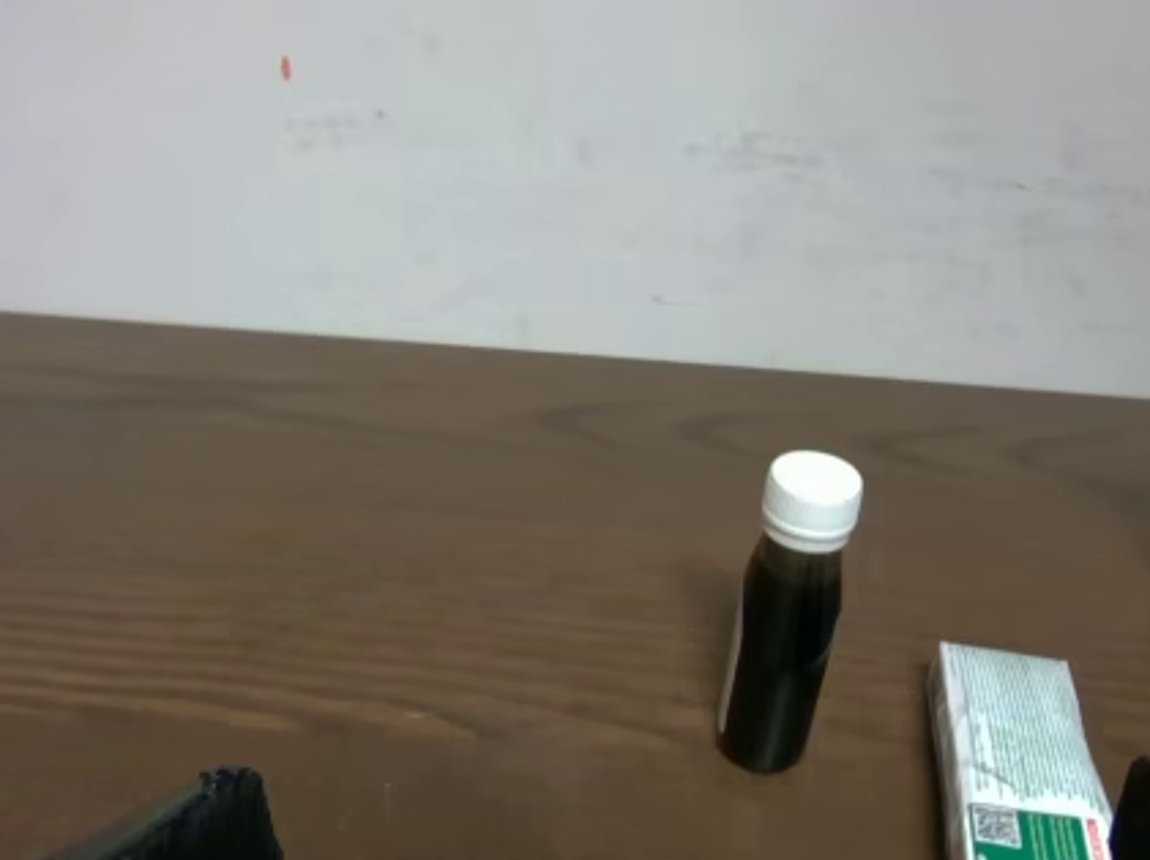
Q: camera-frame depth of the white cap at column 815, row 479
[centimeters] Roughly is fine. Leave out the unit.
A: 27
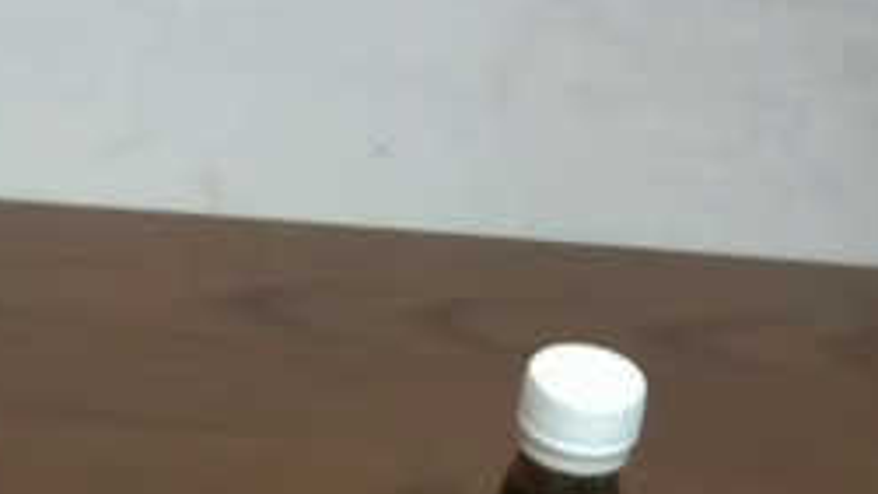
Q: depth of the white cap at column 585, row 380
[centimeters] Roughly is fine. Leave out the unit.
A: 27
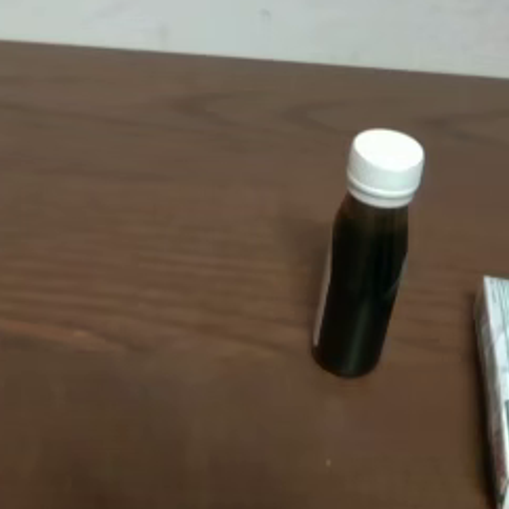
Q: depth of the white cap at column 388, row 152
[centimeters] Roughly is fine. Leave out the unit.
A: 27
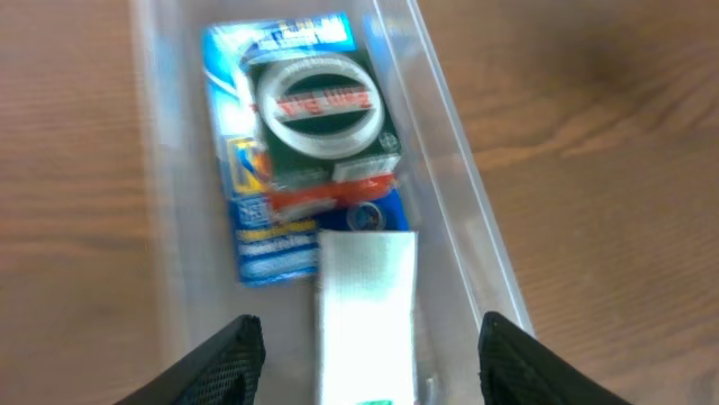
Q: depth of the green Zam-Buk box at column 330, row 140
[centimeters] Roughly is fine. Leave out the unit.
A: 17
